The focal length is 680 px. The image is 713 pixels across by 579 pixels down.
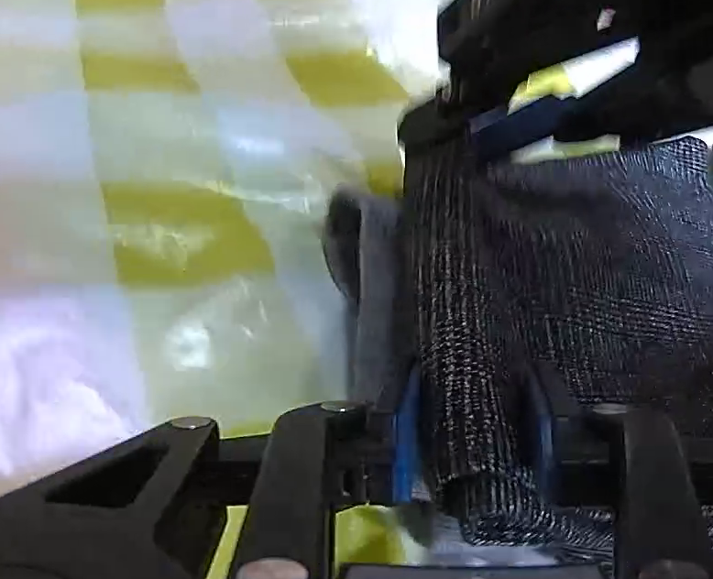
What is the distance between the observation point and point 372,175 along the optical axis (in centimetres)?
27.8

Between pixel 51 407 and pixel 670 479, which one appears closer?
pixel 670 479

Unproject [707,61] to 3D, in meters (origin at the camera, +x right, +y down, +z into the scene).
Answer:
(0.093, -0.061, 0.159)

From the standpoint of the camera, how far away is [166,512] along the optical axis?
7.8 cm

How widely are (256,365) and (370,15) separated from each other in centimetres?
25.9

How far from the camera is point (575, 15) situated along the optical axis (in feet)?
0.485

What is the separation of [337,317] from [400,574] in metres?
0.160

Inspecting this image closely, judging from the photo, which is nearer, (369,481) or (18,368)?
(369,481)

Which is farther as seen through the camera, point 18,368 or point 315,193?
point 315,193

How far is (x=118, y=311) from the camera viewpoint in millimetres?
203

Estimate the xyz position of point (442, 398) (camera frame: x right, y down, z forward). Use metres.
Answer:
(0.018, 0.023, 0.143)

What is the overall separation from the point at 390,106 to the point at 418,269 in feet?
0.571

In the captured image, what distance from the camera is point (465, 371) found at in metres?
0.147

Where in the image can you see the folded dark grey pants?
(611, 257)

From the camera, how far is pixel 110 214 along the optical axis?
9.05 inches

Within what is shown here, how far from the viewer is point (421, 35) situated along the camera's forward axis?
14.88 inches

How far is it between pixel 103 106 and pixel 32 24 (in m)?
0.099

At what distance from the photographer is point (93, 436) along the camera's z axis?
17.2 cm
